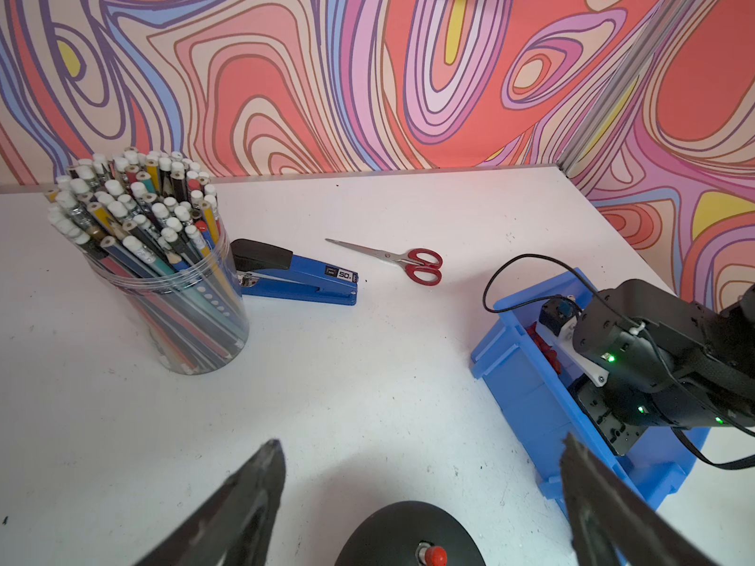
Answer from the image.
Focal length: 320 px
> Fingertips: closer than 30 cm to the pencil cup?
Yes
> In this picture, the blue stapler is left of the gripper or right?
Left
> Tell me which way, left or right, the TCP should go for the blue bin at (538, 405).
Right
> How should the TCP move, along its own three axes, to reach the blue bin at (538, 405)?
12.7 cm right, 17.8 cm down and 18.1 cm forward
